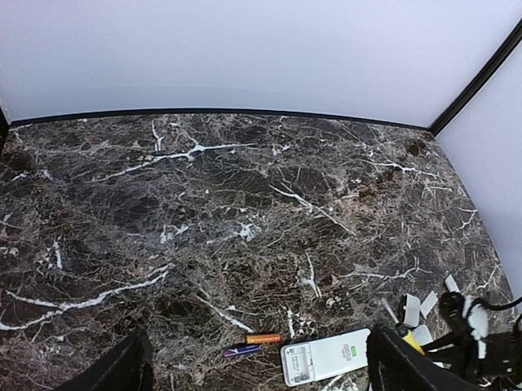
Project the fingertip-to-orange battery vector onto the approach axis: how long is it? Answer in a sentence.
Answer: The orange battery lies ahead of the gripper tips, along the gripper axis, by 6.1 in.
Looking at the image, how far left or right of the fingertips is the orange battery? Answer in a sentence.
Answer: With respect to the gripper tips, the lateral displacement of the orange battery is 0.5 in right.
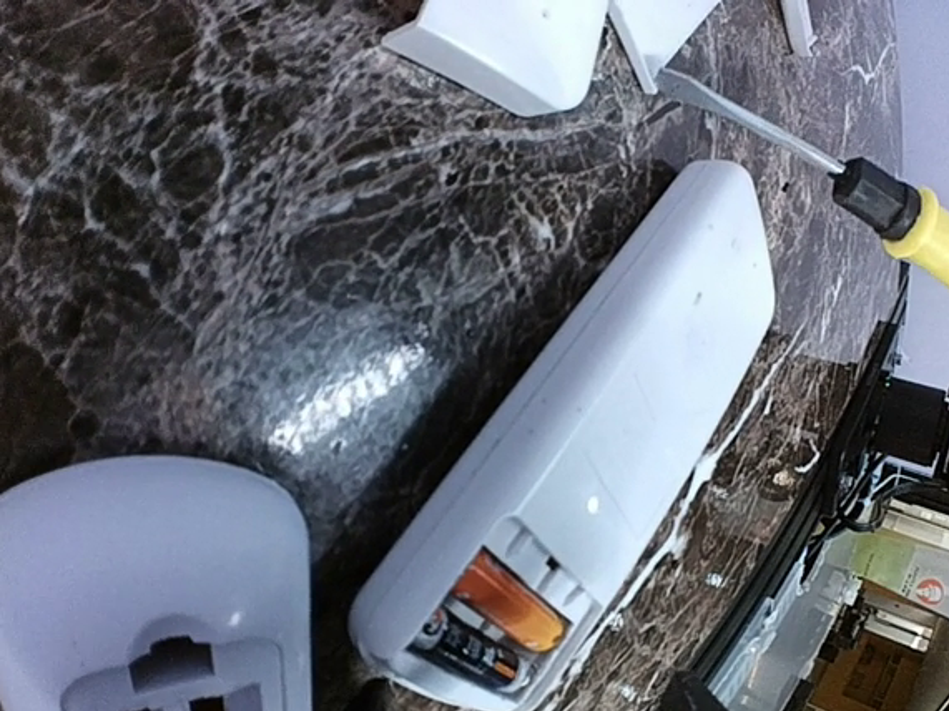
Project the fingertip-to-orange battery located at (489, 588) vector onto the approach axis: how long is it? Answer in a sentence.
Answer: The orange battery located at (489, 588) lies ahead of the gripper tips, along the gripper axis, by 0.4 in.
Looking at the image, how far left or right of the fingertips is the orange battery located at (489, 588)? Answer in a sentence.
Answer: With respect to the gripper tips, the lateral displacement of the orange battery located at (489, 588) is 0.3 in left.
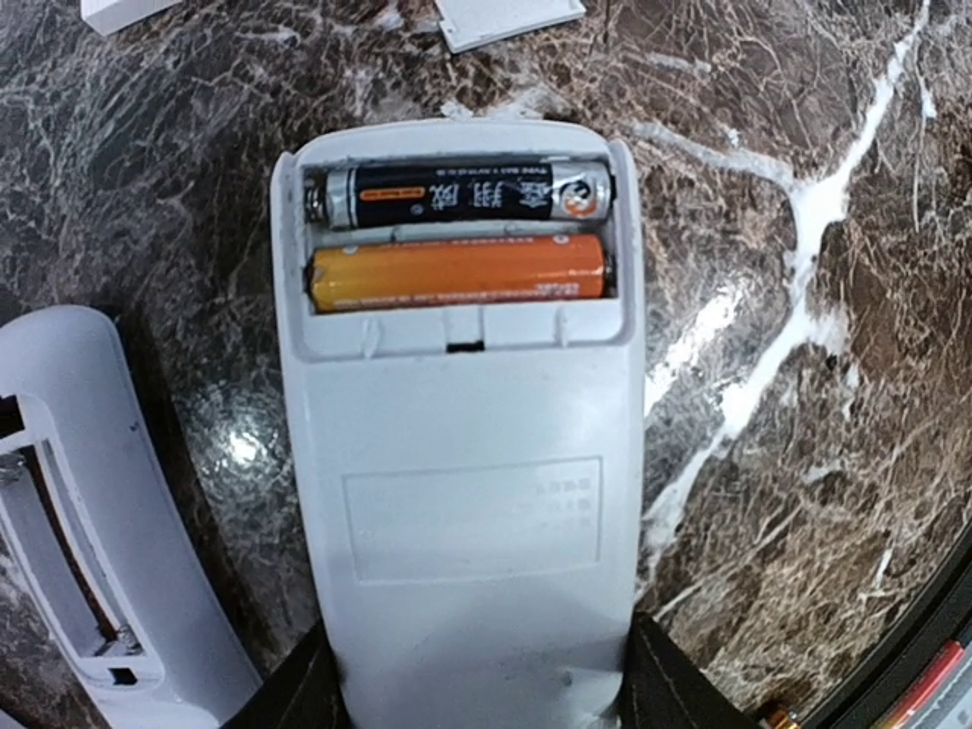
Project the fingertip-to-orange battery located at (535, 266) vector onto the approach axis: how long is it? Answer in a sentence.
Answer: The orange battery lies ahead of the gripper tips, along the gripper axis, by 0.4 in.
